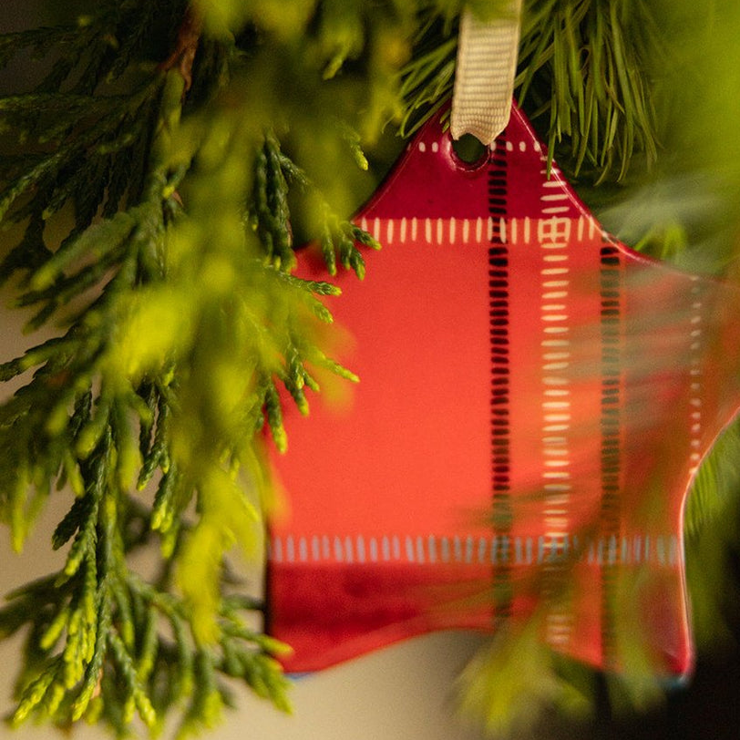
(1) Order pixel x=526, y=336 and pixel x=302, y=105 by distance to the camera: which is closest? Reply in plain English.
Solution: It's pixel x=302, y=105.
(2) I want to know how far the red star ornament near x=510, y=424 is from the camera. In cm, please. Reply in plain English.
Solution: Maybe 17.3 centimetres.
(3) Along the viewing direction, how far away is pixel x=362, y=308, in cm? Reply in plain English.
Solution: Depth: 17.1 centimetres.
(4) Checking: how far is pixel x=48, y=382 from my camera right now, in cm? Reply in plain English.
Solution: The depth is 13.6 centimetres.
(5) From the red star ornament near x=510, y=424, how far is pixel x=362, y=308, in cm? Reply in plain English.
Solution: Approximately 2.6 centimetres.
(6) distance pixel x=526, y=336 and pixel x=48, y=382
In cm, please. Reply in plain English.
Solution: ~6.4 centimetres
